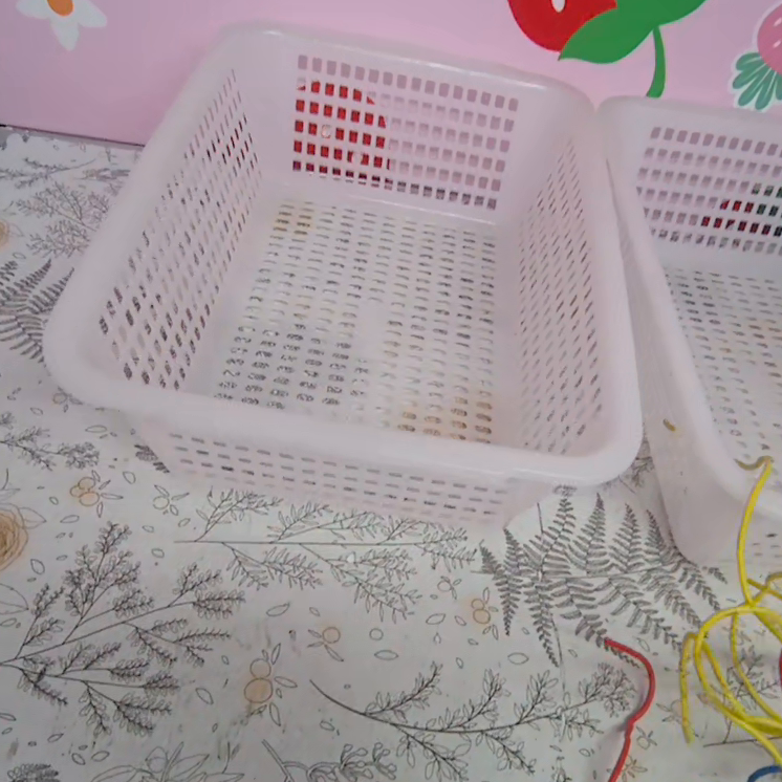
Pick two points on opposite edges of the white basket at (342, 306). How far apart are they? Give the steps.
Physical size ≈ 26.4 cm
Opposite edges: (101, 229), (628, 319)
Size in pixels = √((628 − 101)² + (319 − 229)²) = 535 px
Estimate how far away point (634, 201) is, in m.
0.428
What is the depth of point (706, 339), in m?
0.521
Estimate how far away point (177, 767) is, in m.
0.303
